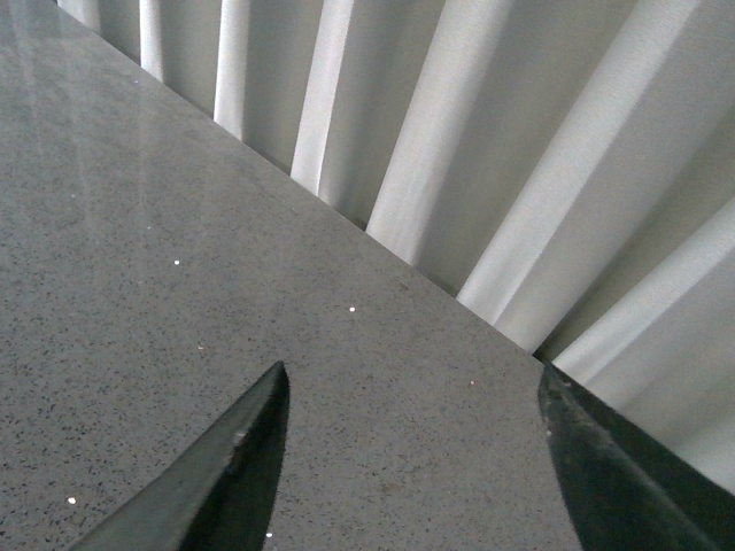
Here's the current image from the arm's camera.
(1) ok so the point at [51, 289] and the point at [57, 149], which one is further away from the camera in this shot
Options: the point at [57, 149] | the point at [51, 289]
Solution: the point at [57, 149]
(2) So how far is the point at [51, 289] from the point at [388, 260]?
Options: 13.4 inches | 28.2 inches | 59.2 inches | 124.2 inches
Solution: 13.4 inches
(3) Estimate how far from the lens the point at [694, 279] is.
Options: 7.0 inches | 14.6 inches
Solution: 14.6 inches
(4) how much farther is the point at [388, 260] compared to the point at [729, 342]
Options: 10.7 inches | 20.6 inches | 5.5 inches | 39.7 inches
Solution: 5.5 inches
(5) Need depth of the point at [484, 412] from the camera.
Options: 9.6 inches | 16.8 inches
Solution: 16.8 inches
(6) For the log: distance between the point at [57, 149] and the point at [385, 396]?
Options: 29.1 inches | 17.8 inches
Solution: 17.8 inches
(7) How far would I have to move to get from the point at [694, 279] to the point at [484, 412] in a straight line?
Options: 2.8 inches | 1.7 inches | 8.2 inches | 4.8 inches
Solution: 8.2 inches
